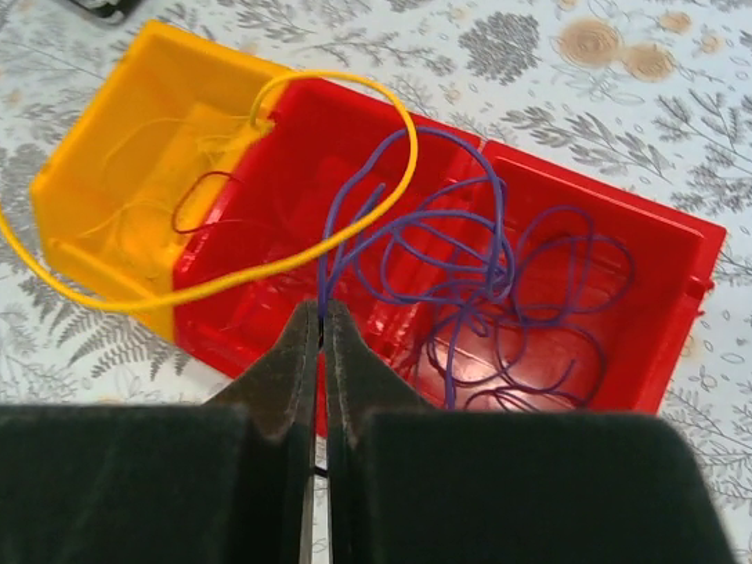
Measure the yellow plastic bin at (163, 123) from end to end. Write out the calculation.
True span ≈ 18.1 cm
Endpoints: (75, 281), (213, 43)
Span in pixels = √((213 − 75)² + (281 − 43)²) = 275 px
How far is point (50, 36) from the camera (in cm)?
49.6
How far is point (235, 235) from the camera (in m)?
0.322
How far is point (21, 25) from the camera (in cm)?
50.9
